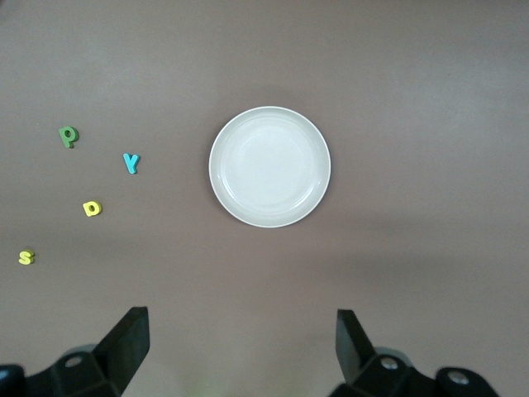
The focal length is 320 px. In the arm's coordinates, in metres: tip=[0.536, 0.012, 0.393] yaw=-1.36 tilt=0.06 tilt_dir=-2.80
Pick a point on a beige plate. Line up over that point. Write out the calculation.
Beige plate: at (269, 165)
Going straight down, the gripper lands at: (256, 195)
Error right in the image ≈ 0.024 m
Error up in the image ≈ 0.049 m
Image right, in the arm's axes = (cos(yaw), sin(yaw)) = (cos(-1.36), sin(-1.36)) = (0.209, -0.978)
Image up, in the arm's axes = (-sin(yaw), cos(yaw)) = (0.978, 0.209)
Move = error right × image right + error up × image up = 0.024 × (0.209, -0.978) + 0.049 × (0.978, 0.209) = (0.053, -0.013) m
Goal = tip + move = (0.536, 0.012) + (0.053, -0.013) = (0.589, -0.001) m
Distance to move = √(0.053² + (-0.013)²) = 0.055 m
Lined up to begin with (within 0.02 m)? 0.055 ≥ 0.02, so no
